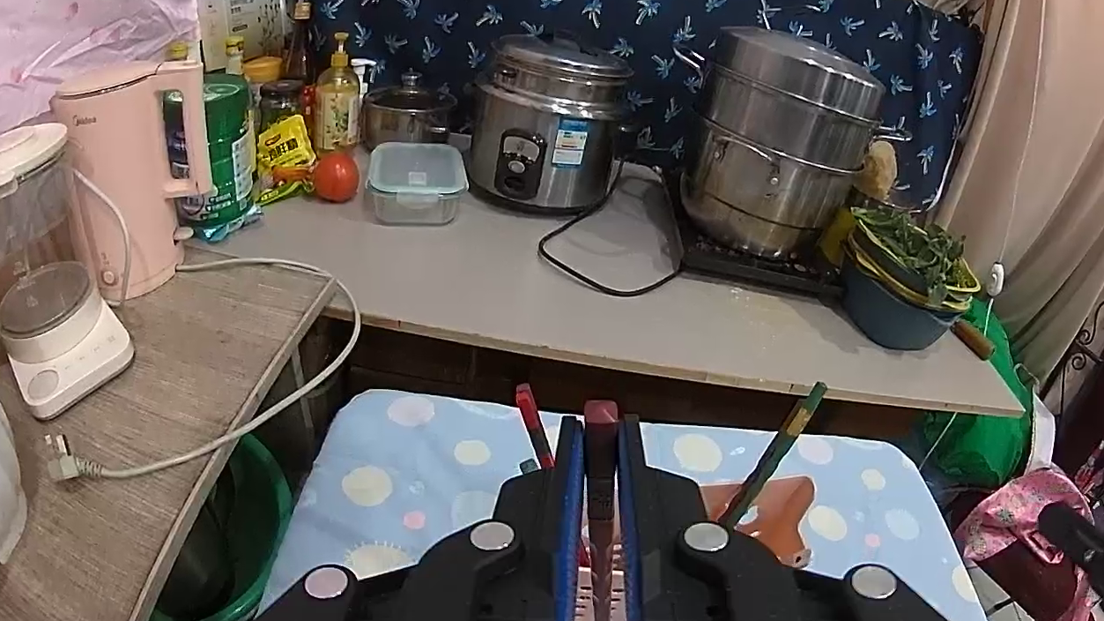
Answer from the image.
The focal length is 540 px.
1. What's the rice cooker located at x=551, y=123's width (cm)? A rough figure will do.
23 centimetres
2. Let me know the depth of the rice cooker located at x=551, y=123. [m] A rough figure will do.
0.77 metres
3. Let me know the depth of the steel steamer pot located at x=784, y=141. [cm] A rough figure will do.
70 centimetres
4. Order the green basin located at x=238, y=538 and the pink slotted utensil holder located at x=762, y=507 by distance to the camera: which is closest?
the pink slotted utensil holder
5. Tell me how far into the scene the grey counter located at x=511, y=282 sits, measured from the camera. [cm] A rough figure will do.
69 centimetres
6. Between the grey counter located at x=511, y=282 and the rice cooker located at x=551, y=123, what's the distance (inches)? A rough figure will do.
10 inches
